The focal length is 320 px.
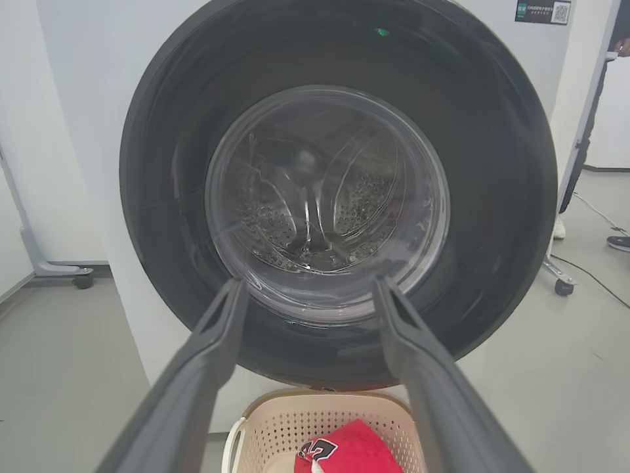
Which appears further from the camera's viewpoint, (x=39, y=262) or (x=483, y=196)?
(x=39, y=262)

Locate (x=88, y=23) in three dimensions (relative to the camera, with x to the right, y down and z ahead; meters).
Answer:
(-0.240, -0.226, 0.331)

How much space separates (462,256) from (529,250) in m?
0.066

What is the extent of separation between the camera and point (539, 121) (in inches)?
11.78

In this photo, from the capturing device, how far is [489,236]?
355 millimetres

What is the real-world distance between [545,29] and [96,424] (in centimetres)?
84.1

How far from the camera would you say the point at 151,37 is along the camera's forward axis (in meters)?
0.340

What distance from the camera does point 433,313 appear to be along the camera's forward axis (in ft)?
1.283

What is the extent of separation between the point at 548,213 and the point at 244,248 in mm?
363

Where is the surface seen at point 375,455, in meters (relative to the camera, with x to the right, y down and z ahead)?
(0.089, 0.323, 0.456)

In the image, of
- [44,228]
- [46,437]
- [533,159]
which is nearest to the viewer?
[533,159]

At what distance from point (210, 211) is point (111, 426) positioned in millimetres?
439

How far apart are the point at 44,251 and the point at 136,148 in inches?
34.79

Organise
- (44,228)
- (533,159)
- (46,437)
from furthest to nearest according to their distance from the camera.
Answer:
(44,228) → (46,437) → (533,159)

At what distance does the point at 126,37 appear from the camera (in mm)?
338

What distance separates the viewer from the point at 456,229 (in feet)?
1.222

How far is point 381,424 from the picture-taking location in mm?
507

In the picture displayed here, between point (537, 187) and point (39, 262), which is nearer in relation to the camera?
point (537, 187)

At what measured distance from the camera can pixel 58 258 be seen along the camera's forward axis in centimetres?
96.1

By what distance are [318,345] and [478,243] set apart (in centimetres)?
23.6

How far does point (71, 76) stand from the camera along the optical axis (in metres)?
0.346

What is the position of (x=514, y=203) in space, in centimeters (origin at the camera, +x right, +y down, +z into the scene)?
(20.4, -3.3, 33.4)
